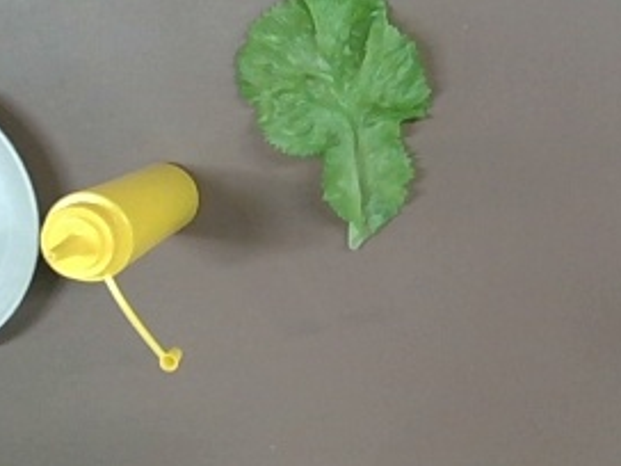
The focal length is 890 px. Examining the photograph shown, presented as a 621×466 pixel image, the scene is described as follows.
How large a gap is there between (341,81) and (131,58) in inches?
5.67

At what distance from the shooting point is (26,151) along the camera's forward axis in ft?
2.081

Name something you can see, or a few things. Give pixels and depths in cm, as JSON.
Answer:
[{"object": "yellow squeeze bottle", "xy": [119, 225], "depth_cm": 48.8}, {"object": "green lettuce leaf", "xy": [336, 97], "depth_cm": 57.3}]

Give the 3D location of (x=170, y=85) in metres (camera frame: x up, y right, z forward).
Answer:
(0.099, -0.092, 0.605)

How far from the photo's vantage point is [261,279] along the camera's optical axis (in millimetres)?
623

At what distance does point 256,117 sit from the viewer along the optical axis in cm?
59.9

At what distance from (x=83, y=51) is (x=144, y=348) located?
21.1cm

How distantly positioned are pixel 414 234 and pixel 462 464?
0.564 ft

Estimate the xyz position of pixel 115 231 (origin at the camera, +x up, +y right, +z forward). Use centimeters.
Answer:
(0.1, -10.2, 48.4)

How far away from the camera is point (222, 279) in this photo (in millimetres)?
629

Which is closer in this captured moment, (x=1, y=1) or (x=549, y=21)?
(x=549, y=21)

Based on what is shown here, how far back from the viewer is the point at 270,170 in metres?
0.605

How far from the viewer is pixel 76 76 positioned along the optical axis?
2.018ft

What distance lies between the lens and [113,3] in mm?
599

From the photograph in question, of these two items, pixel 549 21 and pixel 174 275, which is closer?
pixel 549 21

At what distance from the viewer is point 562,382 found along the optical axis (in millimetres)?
598

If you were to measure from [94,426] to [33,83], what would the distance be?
250 millimetres
